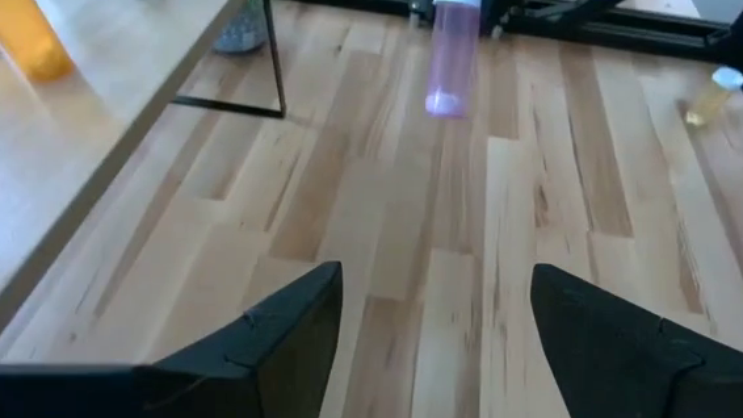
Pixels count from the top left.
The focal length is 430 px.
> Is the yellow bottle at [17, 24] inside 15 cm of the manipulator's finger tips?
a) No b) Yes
a
